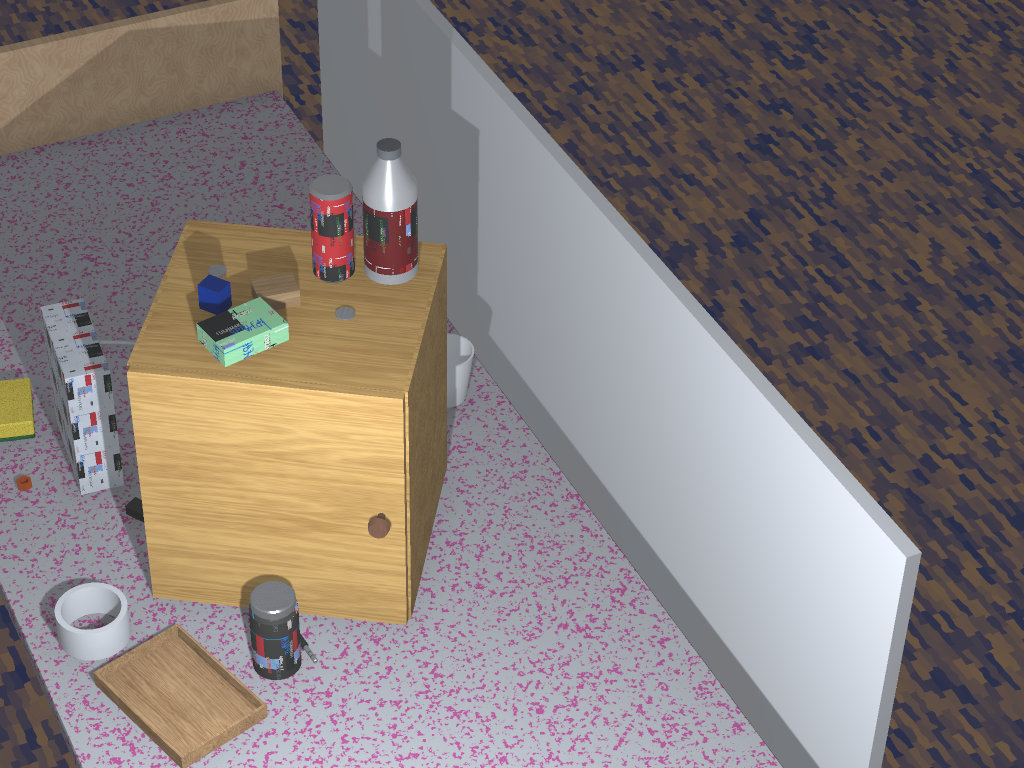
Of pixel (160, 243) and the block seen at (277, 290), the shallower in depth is the block seen at (277, 290).
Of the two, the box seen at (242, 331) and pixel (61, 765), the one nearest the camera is the box seen at (242, 331).
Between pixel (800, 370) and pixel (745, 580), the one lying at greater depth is pixel (800, 370).
